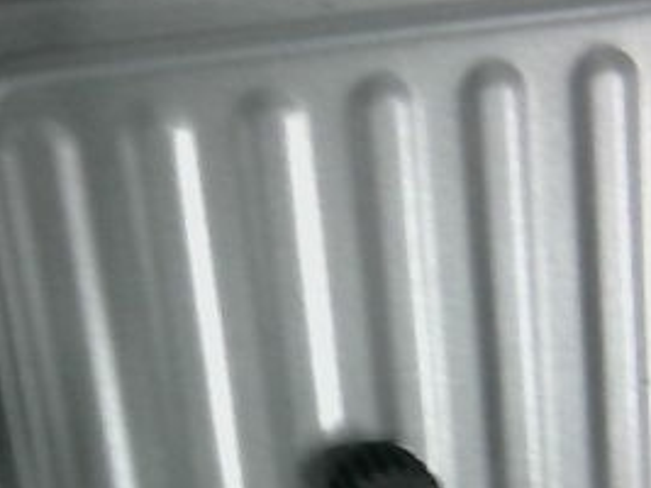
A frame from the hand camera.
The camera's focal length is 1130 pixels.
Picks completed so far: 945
<question>What distance is there between the point at pixel x=91, y=93 and the spot at pixel x=557, y=15? Round it. Tell me briefly.</question>
<answer>Somewhere around 8 cm.</answer>
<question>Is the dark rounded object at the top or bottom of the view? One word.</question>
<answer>Bottom</answer>
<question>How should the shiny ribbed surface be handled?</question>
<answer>Gently, to avoid scratching it.</answer>
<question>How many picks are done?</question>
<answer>945 picks have been completed so far.</answer>
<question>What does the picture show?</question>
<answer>A blurry close-up of a silvery-grey surface with raised parallel ribs, with part of a dark, ridged, rounded object in front of it.</answer>
